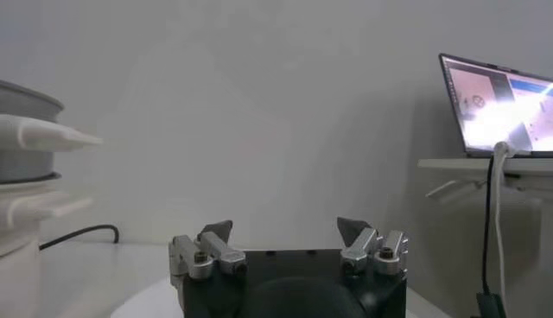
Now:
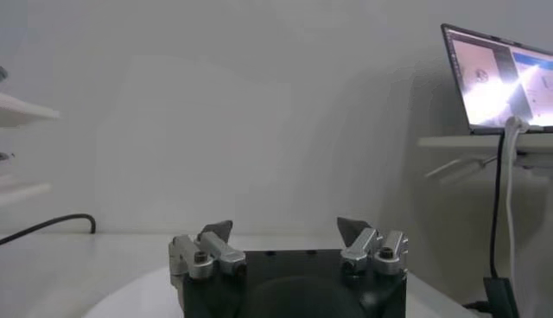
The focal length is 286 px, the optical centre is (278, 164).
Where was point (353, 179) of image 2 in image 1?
[357, 197]
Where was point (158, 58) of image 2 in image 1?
[179, 86]
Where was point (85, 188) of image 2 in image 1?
[111, 202]
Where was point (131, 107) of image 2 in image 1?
[154, 130]
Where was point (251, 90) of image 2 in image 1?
[262, 114]
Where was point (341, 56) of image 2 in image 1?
[345, 83]
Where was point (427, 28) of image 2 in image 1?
[426, 56]
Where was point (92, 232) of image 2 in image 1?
[116, 241]
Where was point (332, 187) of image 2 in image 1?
[336, 205]
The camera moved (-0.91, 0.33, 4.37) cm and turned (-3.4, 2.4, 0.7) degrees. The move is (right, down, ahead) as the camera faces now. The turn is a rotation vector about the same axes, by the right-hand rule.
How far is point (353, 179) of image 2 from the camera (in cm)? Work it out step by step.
Same point in image 1: (357, 197)
Lens distortion: small
Without the rotation = (357, 197) rotated by (3.4, -2.4, -0.7) degrees = (344, 179)
Parallax in x = 344 - 353 = -9 px, too small to triangulate
Depth ≈ 61.7 cm
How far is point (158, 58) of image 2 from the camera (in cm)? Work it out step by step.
Same point in image 1: (179, 86)
Lens distortion: small
Without the rotation = (179, 86) rotated by (3.4, -2.4, -0.7) degrees = (162, 67)
Parallax in y = 67 - 58 = 9 px, too small to triangulate
Depth ≈ 50.1 cm
